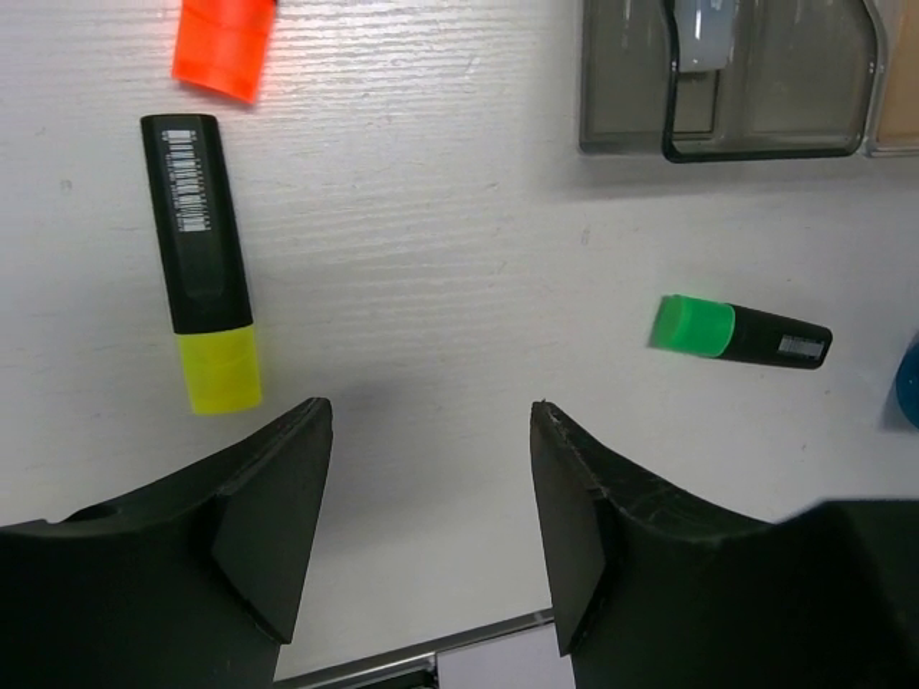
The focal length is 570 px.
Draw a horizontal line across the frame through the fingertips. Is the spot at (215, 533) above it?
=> No.
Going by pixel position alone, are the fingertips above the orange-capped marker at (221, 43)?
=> No.
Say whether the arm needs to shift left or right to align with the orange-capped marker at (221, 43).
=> It's left for the orange-capped marker at (221, 43).
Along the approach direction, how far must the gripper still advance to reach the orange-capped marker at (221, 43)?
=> Roughly 0.102 m.
